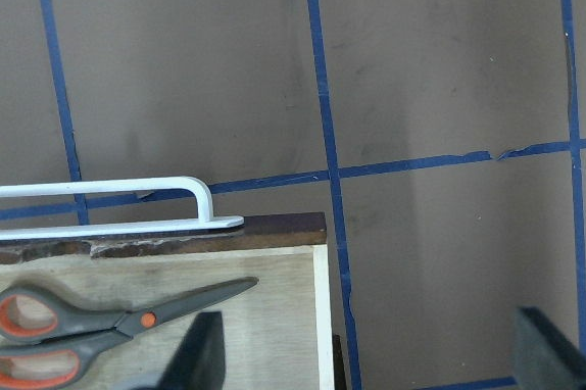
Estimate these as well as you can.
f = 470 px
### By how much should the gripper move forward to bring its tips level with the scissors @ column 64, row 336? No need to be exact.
About 6 inches.

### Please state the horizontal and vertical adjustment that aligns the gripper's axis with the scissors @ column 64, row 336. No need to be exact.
8 inches left and 4 inches down.

